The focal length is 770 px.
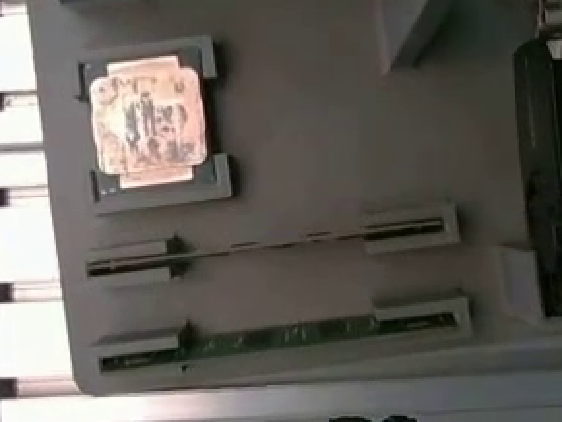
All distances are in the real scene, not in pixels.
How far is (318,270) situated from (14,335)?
0.424ft

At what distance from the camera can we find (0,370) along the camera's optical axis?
0.324 meters

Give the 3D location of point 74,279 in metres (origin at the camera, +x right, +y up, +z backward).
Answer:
(-0.083, -0.028, -0.316)

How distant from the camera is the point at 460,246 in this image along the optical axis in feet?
1.005

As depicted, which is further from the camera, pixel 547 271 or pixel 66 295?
pixel 66 295

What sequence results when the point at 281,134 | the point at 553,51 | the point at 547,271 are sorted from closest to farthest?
the point at 553,51
the point at 547,271
the point at 281,134

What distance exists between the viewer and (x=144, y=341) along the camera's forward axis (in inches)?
11.49

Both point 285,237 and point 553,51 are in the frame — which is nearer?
point 553,51

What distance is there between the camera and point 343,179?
30.9cm

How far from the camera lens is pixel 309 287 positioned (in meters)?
0.310

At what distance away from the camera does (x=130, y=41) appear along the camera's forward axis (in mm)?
314

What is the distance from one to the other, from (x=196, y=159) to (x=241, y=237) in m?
0.037

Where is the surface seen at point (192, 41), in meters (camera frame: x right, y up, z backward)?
(-0.034, 0.067, -0.301)

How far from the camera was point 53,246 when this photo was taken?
1.060 ft

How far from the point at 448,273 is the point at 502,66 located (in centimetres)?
8.8

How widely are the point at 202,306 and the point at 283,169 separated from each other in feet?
0.212

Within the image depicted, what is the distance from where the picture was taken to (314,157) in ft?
1.016

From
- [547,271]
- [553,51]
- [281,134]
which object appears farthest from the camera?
[281,134]

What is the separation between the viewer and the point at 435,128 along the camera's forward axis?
30.7 cm

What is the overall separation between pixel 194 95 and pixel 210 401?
125mm

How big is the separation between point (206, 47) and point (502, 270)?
0.485ft

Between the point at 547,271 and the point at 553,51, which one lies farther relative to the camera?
the point at 547,271

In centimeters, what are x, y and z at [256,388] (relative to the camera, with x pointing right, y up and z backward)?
(-1.0, -7.3, -31.8)
